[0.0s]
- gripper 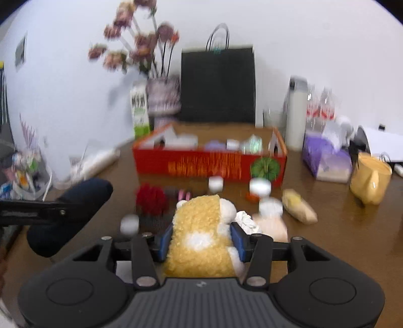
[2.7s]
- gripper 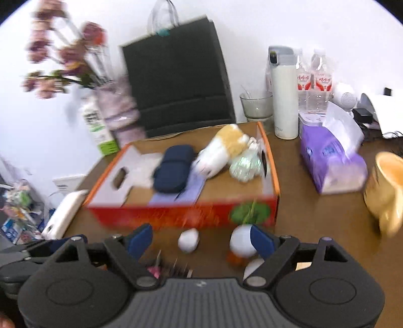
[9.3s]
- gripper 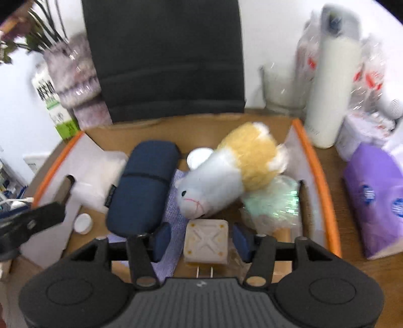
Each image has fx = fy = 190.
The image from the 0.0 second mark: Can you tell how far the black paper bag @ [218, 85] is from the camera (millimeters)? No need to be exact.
548 mm

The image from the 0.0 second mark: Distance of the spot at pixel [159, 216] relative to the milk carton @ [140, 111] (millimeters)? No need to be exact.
556 mm

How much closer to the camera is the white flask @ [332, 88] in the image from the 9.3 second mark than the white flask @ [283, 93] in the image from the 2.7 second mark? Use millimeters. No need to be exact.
166 mm

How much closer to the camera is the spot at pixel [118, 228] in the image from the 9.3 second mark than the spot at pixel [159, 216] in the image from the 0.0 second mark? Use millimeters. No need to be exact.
95 mm

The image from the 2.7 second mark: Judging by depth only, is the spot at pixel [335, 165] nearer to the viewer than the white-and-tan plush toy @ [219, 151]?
Yes

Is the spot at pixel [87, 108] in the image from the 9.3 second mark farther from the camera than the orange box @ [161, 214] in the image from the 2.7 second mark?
Yes

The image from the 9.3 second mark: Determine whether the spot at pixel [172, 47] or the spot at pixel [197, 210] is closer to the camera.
The spot at pixel [197, 210]

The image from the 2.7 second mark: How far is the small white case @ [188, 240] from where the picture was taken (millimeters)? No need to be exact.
256 mm

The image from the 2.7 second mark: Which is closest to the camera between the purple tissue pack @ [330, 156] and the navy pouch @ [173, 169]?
The purple tissue pack

